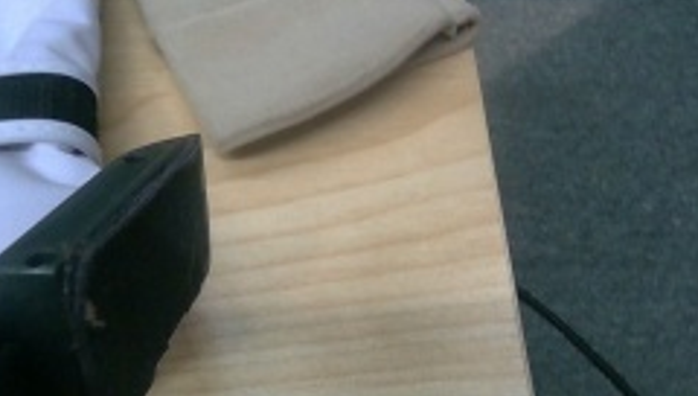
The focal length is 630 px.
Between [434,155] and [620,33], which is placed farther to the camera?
[620,33]

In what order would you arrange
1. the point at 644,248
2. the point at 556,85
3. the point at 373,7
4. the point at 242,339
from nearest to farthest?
the point at 242,339
the point at 373,7
the point at 644,248
the point at 556,85

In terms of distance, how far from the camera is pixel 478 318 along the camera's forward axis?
5.09 inches

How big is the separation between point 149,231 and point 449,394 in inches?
2.65

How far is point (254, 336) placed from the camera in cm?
13.2

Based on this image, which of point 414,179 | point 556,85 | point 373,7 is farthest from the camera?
point 556,85

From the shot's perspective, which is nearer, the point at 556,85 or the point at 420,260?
the point at 420,260

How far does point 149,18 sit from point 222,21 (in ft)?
0.080

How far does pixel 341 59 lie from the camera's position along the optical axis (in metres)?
0.163

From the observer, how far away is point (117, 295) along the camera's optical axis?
0.242 ft

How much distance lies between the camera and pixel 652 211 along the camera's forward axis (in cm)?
90.1

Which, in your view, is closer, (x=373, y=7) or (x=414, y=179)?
(x=414, y=179)

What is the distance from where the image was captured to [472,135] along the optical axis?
0.160 meters

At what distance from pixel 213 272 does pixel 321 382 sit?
0.036m

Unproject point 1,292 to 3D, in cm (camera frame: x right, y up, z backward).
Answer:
(-3.4, -0.9, -6.5)

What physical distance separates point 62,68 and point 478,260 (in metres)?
0.104

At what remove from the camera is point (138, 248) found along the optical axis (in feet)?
0.256

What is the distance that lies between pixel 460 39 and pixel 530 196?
80.0 centimetres

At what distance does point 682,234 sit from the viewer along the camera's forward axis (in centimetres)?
87.4

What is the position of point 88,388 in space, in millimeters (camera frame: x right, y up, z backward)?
(-27, -20, -69)

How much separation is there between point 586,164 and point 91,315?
98.2 centimetres

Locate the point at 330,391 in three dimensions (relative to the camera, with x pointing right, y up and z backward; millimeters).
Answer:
(-3, -36, -123)

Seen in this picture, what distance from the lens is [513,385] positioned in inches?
4.74
